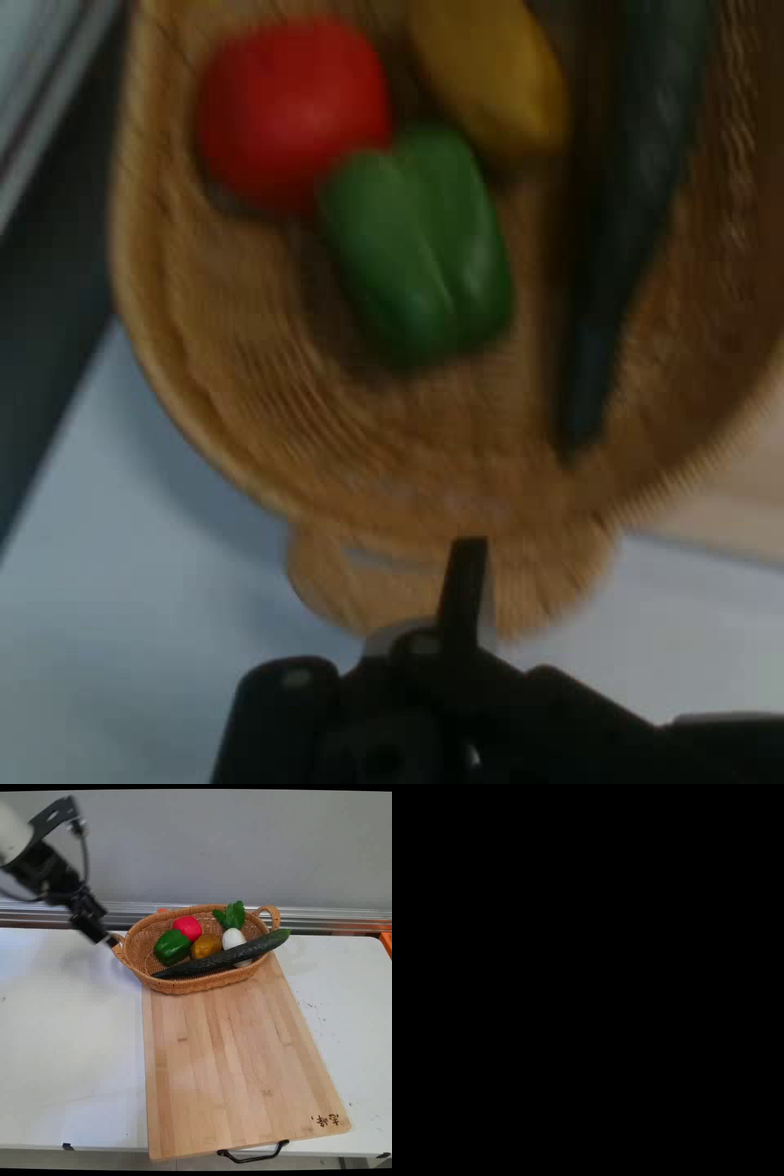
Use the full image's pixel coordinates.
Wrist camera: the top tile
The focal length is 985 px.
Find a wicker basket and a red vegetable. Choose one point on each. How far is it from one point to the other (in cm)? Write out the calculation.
Wicker basket: at (247, 441), depth ~ 37.9 cm
Red vegetable: at (289, 106), depth ~ 37.4 cm
Gap across the image ~ 12.8 cm
Depth gap = 37.9 - 37.4 = 0.5 cm
Distance = sqrt(gap across the image**2 + depth gap**2) = sqrt(12.8**2 + 0.5**2) = 12.8 cm
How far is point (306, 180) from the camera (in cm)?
39.0
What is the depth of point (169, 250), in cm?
39.2
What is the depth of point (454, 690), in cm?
11.9
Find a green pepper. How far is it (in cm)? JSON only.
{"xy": [417, 244], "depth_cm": 36.8}
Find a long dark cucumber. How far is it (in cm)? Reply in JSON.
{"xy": [631, 195], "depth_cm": 37.4}
